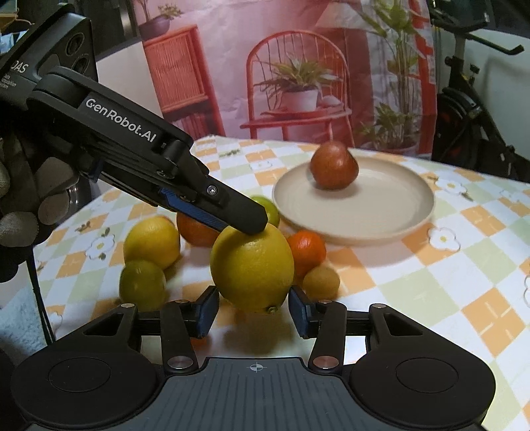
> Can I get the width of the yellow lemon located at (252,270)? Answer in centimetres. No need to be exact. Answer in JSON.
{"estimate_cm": 5}
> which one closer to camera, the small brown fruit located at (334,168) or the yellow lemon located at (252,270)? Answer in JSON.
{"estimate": "yellow lemon"}
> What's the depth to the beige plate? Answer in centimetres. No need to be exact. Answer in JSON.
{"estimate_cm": 27}
